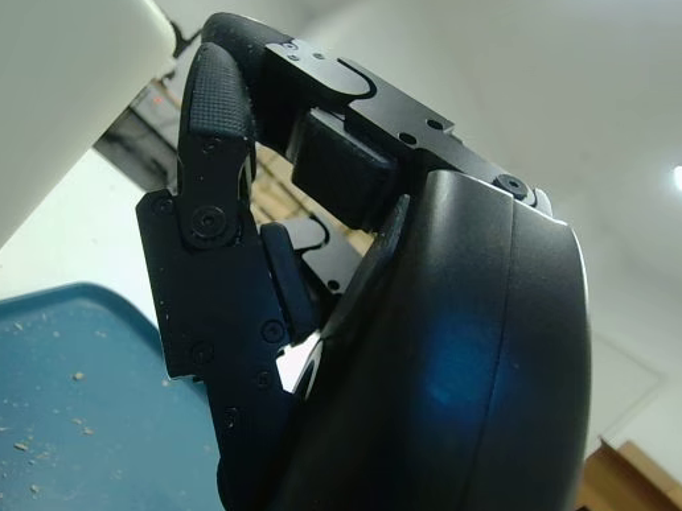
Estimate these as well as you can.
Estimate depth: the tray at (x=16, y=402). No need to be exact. The depth is 16 centimeters.
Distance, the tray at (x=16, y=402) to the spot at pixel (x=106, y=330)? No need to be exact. Straight line: 9 centimeters.
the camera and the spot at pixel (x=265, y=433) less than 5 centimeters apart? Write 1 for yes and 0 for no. 0
